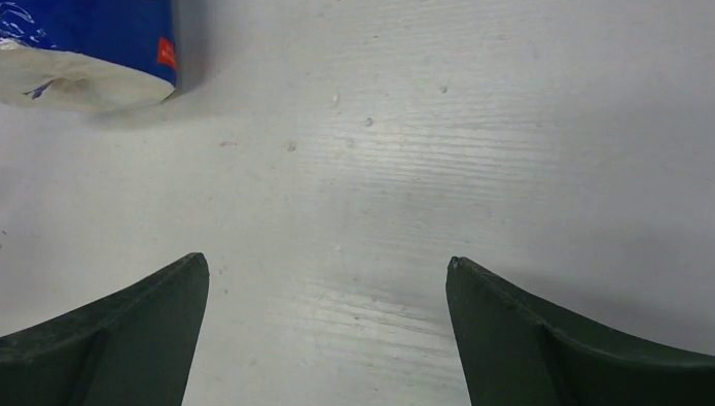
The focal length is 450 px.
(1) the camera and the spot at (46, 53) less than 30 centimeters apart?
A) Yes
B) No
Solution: A
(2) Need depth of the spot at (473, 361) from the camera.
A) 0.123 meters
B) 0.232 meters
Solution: A
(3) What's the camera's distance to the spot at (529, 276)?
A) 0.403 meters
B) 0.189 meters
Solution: B
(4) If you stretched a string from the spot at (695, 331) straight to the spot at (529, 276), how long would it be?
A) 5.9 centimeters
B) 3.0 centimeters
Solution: A
